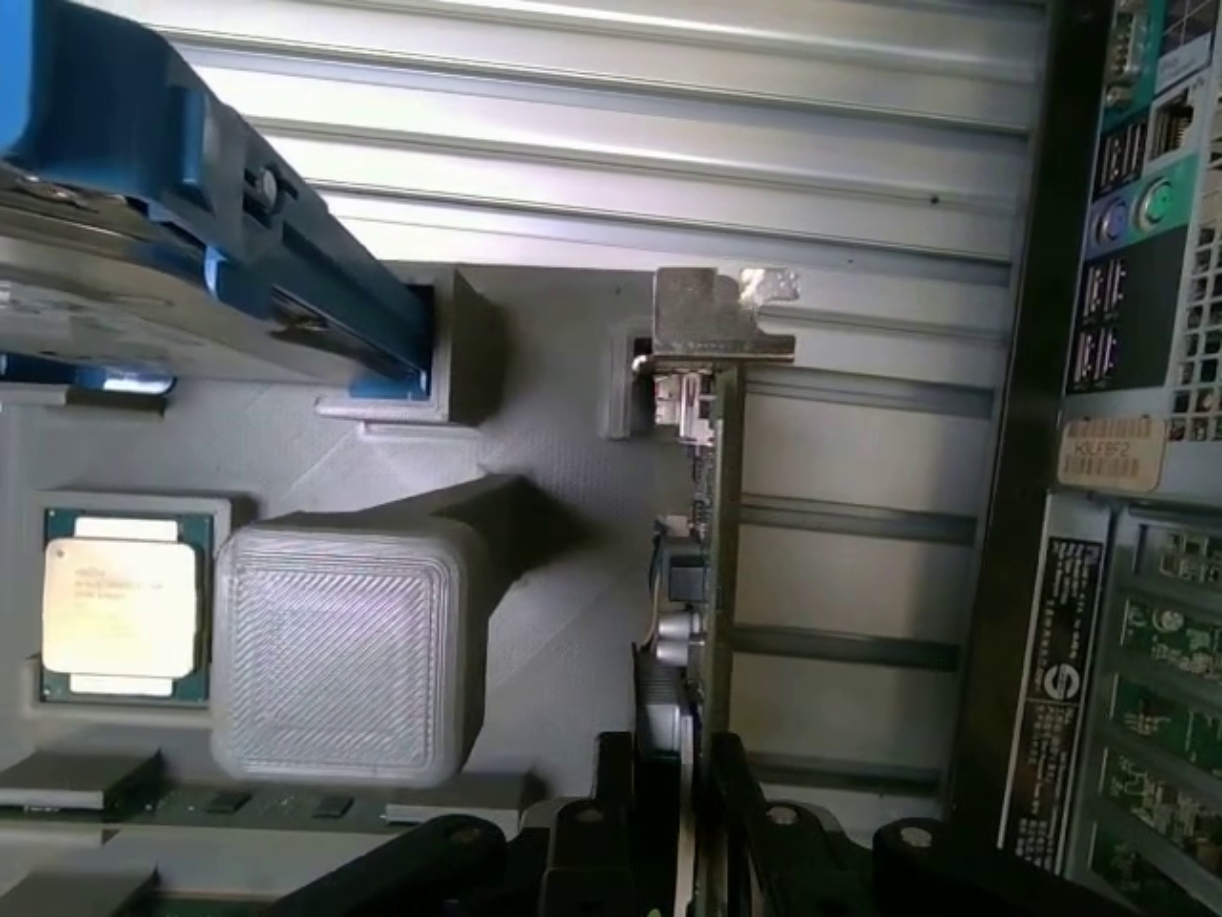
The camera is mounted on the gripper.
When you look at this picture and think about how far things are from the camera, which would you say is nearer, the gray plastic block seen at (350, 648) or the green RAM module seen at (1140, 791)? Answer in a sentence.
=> It looks like the gray plastic block is nearer.
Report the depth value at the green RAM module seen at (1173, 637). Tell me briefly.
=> Roughly 21 centimeters from the viewpoint.
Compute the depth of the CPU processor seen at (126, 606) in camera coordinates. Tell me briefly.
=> 21 centimeters from the camera.
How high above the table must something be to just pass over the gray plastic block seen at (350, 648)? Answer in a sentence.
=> It reaches 14 centimeters.
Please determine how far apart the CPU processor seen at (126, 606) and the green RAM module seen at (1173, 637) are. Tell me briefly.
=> 29 centimeters
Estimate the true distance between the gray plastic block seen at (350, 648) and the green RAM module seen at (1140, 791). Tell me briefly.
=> ~23 centimeters
